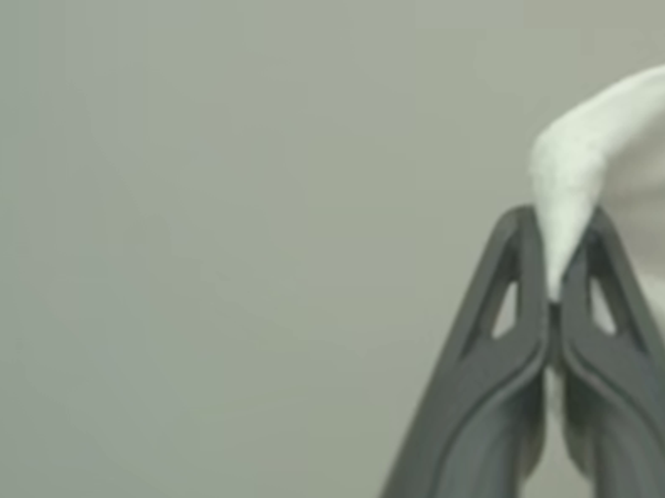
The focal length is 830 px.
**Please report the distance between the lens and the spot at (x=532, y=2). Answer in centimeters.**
24.9 cm

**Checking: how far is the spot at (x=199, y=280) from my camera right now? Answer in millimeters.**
309 mm

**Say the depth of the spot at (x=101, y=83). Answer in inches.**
11.3 in

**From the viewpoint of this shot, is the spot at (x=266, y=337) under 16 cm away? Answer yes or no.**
no

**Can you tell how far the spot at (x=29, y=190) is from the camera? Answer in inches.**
12.4 in

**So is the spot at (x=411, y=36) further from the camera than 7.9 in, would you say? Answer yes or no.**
yes

